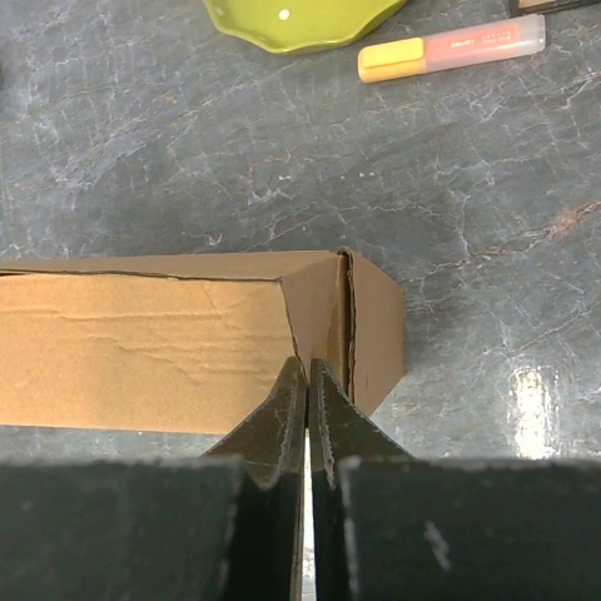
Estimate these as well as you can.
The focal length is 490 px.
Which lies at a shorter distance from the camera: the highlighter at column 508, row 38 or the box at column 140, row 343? box
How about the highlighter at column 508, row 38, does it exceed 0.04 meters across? nope
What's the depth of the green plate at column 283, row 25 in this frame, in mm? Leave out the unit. 355
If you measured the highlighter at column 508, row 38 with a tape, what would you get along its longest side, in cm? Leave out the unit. 11.7
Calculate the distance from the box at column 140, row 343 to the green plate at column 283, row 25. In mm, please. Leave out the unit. 284
